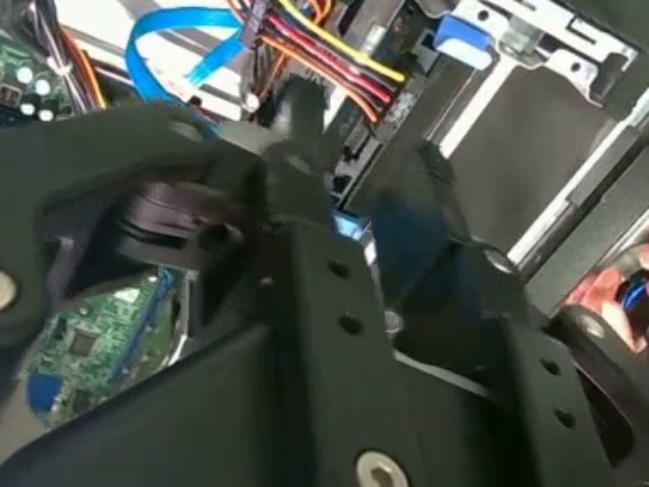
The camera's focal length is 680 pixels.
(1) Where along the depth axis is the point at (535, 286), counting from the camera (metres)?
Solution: ~0.236 metres
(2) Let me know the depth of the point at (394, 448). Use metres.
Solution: ~0.068 metres
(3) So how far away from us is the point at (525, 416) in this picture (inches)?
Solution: ~3.3 inches
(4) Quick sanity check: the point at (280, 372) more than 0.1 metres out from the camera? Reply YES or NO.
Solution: NO
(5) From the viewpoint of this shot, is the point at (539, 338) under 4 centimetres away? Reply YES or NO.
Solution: NO
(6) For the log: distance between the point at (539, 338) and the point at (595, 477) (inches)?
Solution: ~1.0 inches
